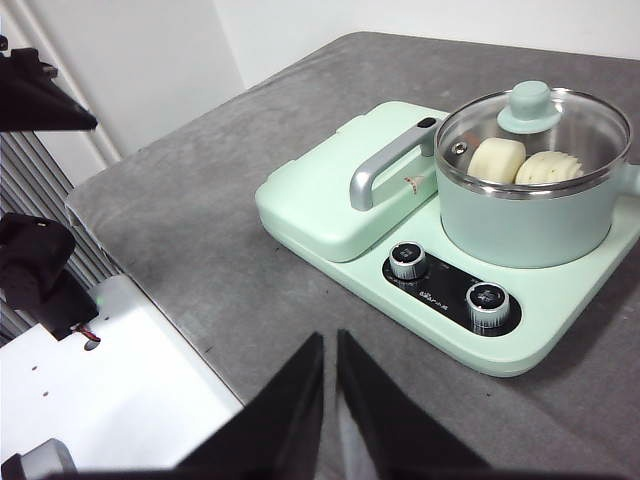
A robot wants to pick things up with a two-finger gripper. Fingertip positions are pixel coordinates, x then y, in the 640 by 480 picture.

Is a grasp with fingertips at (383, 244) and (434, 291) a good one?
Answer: Yes

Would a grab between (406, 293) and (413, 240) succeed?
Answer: No

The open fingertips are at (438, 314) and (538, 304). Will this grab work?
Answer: Yes

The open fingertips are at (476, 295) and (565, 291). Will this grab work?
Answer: No

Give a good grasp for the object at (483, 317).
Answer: [[452, 306], [524, 311]]

